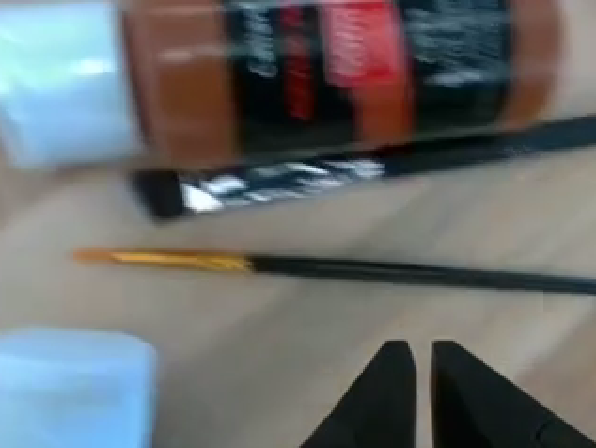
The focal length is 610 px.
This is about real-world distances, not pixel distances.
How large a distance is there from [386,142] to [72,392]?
69 mm

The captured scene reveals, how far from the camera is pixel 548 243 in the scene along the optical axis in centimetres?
14.4

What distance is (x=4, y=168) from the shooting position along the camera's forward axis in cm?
12.7

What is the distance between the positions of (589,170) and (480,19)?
0.196 feet

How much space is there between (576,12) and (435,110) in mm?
62

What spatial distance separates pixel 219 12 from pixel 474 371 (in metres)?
0.069

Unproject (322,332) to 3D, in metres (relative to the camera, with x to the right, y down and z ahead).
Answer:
(0.006, 0.025, 0.137)

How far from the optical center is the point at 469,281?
0.140m

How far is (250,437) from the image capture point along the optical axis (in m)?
0.136

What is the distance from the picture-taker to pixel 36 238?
12.9 cm

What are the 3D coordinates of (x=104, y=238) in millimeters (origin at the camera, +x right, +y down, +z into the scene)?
(-39, 3, 130)

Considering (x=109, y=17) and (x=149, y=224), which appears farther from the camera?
(x=149, y=224)

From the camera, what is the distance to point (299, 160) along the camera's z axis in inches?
5.10

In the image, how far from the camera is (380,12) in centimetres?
10.4

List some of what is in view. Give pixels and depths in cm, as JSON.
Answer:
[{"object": "white cap", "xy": [57, 83], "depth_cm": 10.1}]

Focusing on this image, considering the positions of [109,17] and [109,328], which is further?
[109,328]

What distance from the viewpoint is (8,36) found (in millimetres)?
102
